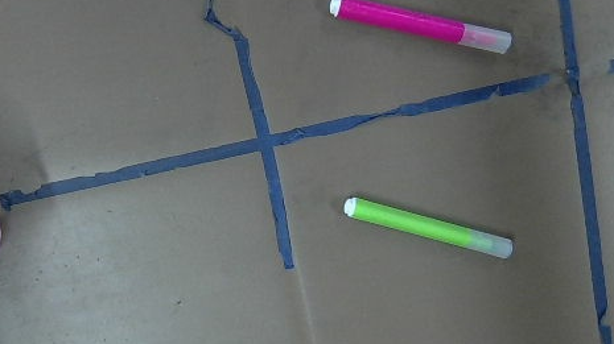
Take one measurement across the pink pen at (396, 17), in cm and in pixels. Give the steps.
Real size ≈ 13.5 cm
Endpoints: (330, 3), (510, 43)
Apparent size = sqrt((510 - 330)^2 + (43 - 3)^2) = 184 px
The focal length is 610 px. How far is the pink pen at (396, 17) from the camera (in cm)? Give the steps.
Depth = focal length * real size / apparent size = 610 * 13.5 / 184 = 44.8 cm
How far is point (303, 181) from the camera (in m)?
0.469
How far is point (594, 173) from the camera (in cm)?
47.2
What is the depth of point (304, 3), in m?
0.448
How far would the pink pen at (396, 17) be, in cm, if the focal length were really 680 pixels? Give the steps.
Depth = focal length * real size / apparent size = 680 * 13.5 / 184 = 49.9 cm
